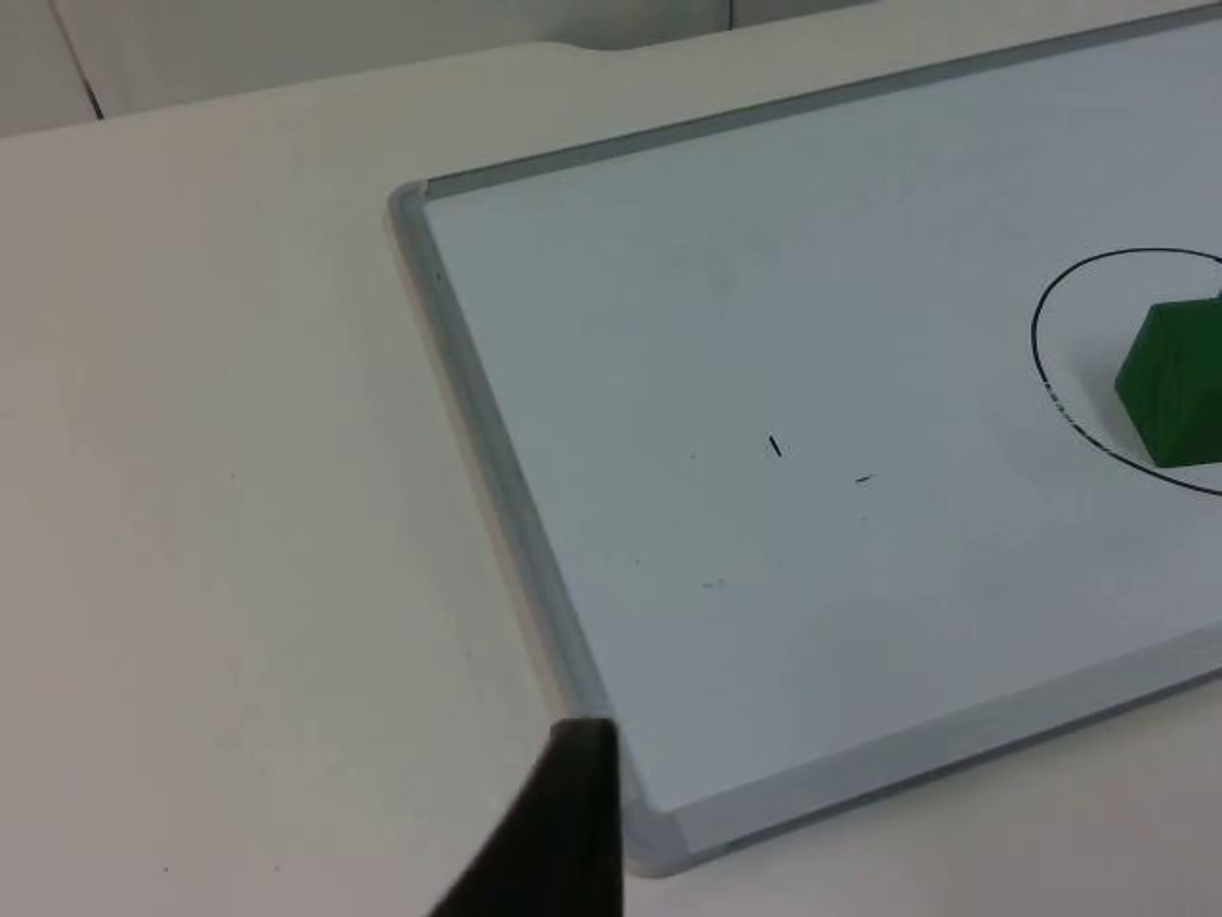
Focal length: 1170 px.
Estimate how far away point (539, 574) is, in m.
0.459
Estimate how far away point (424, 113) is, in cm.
67.1
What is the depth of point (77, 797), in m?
0.404
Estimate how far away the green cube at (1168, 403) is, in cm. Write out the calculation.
Physical size ≈ 6.7 cm
Edges: (1168, 302), (1168, 467)
Apparent size = 467 - 302 = 165 px
Depth = focal length × physical size / apparent size = 1170 × 6.7 / 165 = 47.5 cm
